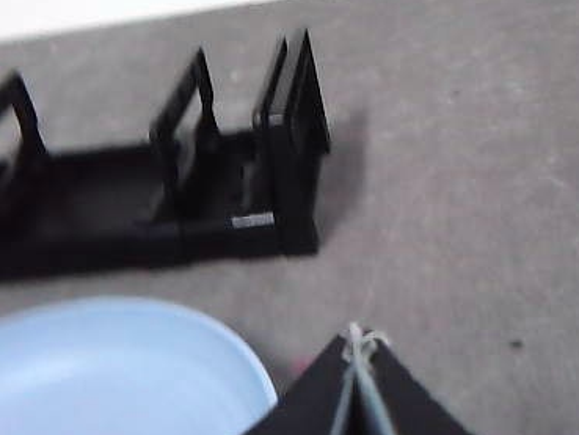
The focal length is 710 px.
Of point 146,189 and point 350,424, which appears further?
point 146,189

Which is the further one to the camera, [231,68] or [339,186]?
[231,68]

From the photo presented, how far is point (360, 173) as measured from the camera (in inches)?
16.58

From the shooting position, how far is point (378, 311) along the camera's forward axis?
12.50 inches

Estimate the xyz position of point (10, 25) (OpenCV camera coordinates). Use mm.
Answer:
(-294, -203, 787)

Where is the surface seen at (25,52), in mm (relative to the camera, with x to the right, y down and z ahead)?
(-261, -165, 741)

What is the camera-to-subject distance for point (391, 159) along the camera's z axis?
0.428 metres

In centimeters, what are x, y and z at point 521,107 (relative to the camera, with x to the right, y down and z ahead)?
(15.0, -7.1, 44.6)

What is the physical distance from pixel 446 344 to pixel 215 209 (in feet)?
0.533

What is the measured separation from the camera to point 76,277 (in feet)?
1.291

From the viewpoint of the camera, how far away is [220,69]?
0.606 meters

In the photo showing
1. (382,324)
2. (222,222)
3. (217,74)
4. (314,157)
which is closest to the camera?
(382,324)

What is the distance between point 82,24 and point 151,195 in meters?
0.414

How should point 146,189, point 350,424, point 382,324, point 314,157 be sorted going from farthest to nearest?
point 146,189 → point 314,157 → point 382,324 → point 350,424

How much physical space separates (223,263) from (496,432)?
0.574ft

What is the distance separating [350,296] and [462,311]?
0.054m

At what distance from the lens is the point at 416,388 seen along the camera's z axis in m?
0.105

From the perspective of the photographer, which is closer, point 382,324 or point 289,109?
point 382,324

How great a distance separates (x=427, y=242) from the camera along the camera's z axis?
351mm

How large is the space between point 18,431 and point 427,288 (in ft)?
0.605

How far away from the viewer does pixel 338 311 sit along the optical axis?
324mm

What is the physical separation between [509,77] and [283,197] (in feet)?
0.742

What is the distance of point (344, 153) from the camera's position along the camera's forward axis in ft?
1.462
